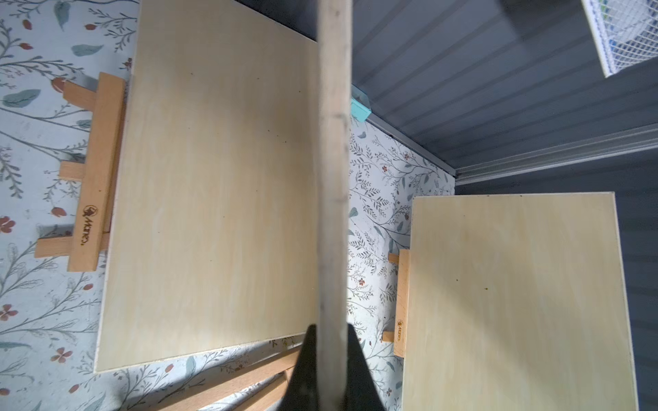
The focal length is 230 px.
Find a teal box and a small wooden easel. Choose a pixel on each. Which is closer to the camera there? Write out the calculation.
Teal box: pixel (362, 110), depth ≈ 47.5 cm
Small wooden easel: pixel (81, 246), depth ≈ 22.8 cm
Depths: 22.8 < 47.5
Closer: small wooden easel
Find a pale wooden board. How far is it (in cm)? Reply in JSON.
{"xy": [519, 333], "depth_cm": 36.5}
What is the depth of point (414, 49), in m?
0.39
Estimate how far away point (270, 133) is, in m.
0.33
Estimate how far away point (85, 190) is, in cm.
23.3
